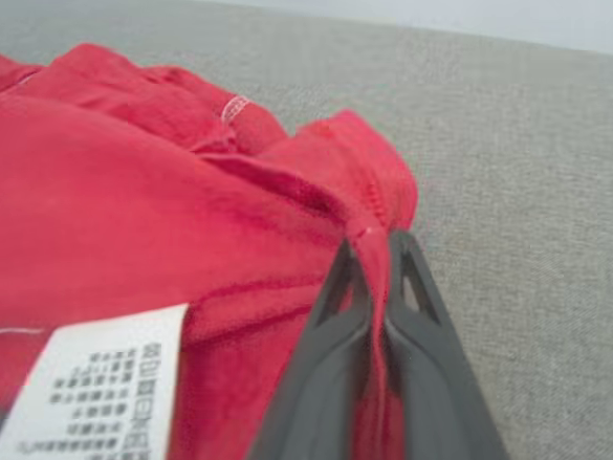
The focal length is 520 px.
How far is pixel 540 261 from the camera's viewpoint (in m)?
0.17

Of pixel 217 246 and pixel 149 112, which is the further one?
pixel 149 112

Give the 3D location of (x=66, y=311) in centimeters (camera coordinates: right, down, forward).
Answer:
(-6.5, 2.2, 15.2)

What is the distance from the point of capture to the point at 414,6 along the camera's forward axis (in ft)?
1.62

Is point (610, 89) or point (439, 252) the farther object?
point (610, 89)

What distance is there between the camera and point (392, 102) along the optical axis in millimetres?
255

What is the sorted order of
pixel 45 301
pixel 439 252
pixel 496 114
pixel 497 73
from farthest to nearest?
1. pixel 497 73
2. pixel 496 114
3. pixel 439 252
4. pixel 45 301

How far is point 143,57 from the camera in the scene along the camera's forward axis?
299 millimetres

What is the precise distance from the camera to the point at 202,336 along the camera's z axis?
0.15m

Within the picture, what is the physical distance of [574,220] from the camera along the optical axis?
0.605 feet

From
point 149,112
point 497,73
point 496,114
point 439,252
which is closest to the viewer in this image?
point 439,252

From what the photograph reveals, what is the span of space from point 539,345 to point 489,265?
34mm

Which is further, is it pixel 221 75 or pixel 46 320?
pixel 221 75

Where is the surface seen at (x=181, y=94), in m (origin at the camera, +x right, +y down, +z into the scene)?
(-0.052, -0.058, 0.229)

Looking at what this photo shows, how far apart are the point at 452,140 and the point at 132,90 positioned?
141mm

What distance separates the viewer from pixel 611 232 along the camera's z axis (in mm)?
179

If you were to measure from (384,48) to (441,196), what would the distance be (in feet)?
0.47

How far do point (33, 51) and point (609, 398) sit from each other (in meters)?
0.33

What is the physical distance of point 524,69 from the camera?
28.3 centimetres

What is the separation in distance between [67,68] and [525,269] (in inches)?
8.51

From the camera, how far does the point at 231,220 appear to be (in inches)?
6.26

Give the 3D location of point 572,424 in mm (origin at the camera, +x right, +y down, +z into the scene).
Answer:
(74, 55, 132)

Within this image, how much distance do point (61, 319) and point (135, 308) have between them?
0.065 feet
